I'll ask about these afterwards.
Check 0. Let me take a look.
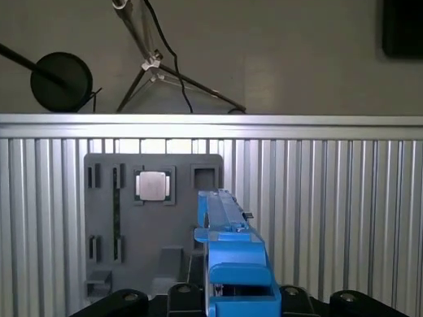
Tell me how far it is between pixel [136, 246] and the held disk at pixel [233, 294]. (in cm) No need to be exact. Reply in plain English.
~39cm

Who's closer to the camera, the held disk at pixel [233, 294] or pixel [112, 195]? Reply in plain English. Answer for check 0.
The held disk at pixel [233, 294] is closer.

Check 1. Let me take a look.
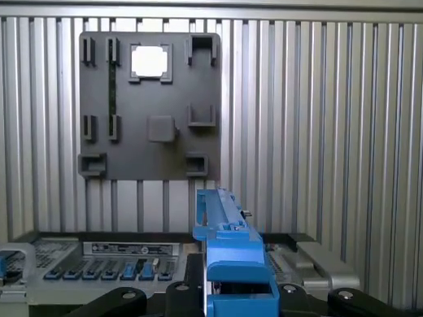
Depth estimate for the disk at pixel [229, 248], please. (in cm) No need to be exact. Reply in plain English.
The depth is 11cm.

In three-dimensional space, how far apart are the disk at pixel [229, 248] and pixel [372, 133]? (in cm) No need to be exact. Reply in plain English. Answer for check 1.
~48cm

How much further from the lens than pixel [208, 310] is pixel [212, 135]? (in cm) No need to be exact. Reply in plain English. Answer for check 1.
My estimate is 39cm.

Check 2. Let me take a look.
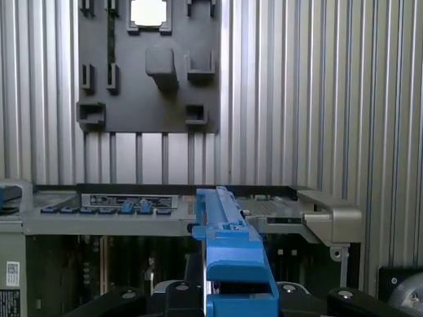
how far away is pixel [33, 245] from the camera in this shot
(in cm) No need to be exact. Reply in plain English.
It's 33cm away.

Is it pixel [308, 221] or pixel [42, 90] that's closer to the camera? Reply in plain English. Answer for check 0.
Going with pixel [308, 221].

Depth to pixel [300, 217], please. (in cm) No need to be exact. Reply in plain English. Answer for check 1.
50cm, roughly.

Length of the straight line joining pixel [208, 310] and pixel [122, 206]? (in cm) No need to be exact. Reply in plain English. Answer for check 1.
Around 41cm.

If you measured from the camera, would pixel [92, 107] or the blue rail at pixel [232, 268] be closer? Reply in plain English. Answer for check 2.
Pretty sure it's the blue rail at pixel [232, 268].

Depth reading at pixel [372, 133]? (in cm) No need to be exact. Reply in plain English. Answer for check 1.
Around 52cm.

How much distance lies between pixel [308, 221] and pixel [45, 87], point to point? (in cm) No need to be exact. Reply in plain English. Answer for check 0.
~111cm

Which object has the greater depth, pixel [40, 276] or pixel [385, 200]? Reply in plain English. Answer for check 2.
Pixel [385, 200] is farther.

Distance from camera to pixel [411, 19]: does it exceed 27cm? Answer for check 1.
yes

